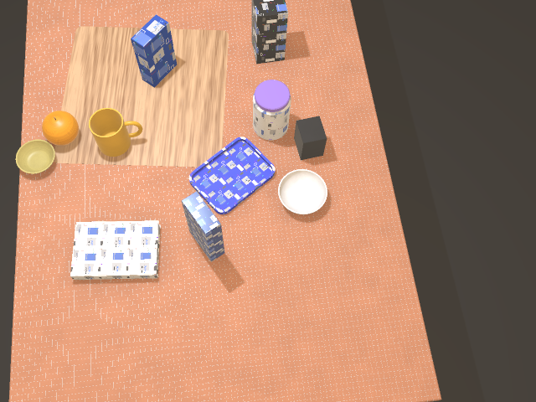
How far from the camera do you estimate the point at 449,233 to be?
2236 millimetres

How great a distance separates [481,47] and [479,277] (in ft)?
3.42

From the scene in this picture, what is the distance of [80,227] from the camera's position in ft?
4.38

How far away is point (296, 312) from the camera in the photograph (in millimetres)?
1296

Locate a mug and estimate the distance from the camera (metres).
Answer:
(110, 126), 1.450 metres

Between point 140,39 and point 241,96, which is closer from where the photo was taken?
point 140,39

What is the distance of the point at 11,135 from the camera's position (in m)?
2.36

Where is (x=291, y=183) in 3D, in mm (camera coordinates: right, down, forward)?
(56, -41, 1412)

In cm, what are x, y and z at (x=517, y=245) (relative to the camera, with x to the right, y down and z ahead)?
(92.6, 16.7, 222.3)

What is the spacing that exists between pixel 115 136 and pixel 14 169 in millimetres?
1125

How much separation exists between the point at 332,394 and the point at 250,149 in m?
0.59

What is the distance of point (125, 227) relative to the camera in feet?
4.39

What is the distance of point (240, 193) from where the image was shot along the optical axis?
1.40m

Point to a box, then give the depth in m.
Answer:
(203,226), 1.179 m

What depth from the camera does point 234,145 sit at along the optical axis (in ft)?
4.77

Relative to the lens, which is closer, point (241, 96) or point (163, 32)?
point (163, 32)

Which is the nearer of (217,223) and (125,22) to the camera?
(217,223)

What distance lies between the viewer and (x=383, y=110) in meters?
2.44

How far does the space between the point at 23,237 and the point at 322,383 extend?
73.6 cm
